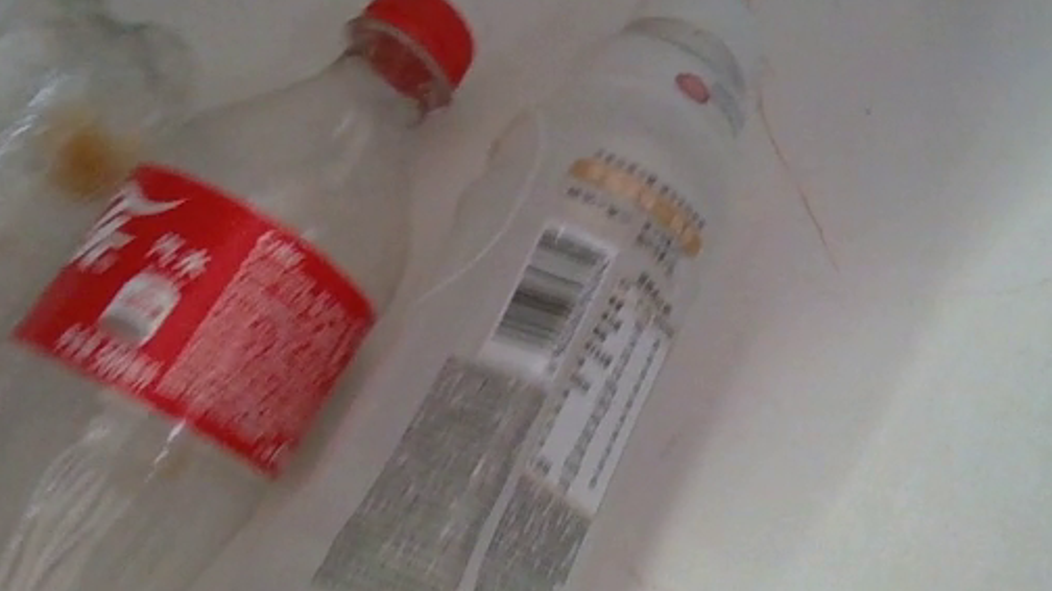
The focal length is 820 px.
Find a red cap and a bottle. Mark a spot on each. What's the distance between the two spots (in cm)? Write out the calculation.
Red cap: at (408, 7), depth ≈ 20.7 cm
Bottle: at (124, 433), depth ≈ 15.6 cm
Gap across the image ≈ 11.3 cm
Depth gap = 20.7 - 15.6 = 5.1 cm
Straight-line distance = √(gap across the image² + depth gap²) = √(11.3² + 5.1²) = 12.4 cm
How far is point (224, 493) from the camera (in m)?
0.17
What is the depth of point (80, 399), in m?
0.15
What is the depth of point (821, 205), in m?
0.28
